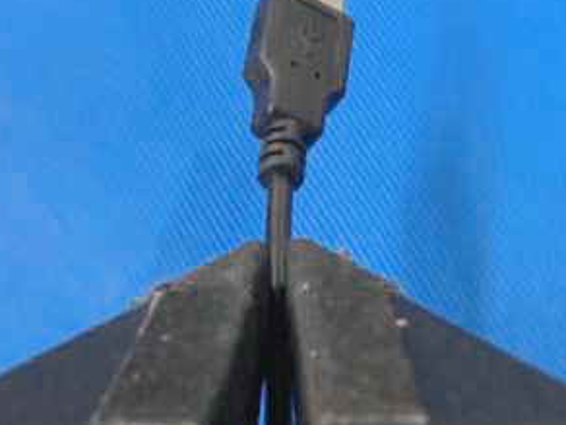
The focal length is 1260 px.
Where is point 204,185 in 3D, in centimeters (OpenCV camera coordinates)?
(-1.4, -0.5, 22.2)

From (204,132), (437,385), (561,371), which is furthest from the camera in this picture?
(204,132)

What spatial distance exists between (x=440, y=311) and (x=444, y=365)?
112 mm

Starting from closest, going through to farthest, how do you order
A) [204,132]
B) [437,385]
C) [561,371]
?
[437,385]
[561,371]
[204,132]

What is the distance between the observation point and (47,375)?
0.308ft

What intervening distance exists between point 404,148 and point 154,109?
4.6 centimetres

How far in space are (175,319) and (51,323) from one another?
10.4 centimetres

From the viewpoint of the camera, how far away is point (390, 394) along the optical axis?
0.088 m

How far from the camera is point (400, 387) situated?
0.090 meters

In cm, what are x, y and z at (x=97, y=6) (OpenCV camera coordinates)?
(-3.6, -4.0, 24.2)

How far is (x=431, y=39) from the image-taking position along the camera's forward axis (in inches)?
9.21

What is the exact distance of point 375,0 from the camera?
23.9 centimetres

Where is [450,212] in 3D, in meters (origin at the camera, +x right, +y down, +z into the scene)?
(0.029, 0.000, 0.216)

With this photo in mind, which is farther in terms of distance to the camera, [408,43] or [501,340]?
[408,43]

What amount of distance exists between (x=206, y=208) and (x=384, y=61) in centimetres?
4.4

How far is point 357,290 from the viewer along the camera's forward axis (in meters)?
0.120

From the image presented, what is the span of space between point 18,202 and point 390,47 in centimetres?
7.3

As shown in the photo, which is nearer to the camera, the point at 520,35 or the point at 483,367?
the point at 483,367

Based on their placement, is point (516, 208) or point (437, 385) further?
point (516, 208)

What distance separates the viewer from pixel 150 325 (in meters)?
0.109

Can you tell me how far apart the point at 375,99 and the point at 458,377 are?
0.139 metres

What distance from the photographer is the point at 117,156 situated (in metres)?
0.226

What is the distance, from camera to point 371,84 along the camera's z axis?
0.230 meters
